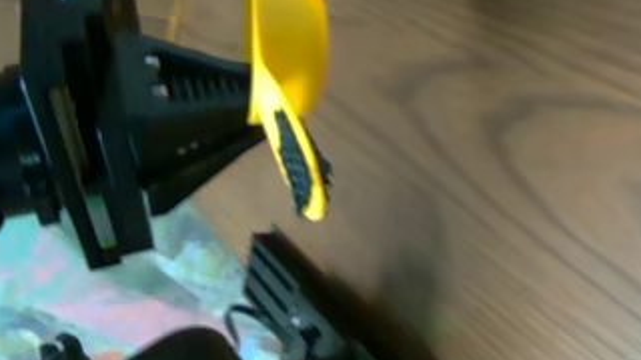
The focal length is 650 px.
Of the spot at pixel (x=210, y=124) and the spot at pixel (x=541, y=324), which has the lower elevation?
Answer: spot at pixel (x=541, y=324)
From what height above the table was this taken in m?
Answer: 0.259
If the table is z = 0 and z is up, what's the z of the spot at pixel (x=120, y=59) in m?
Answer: 0.200
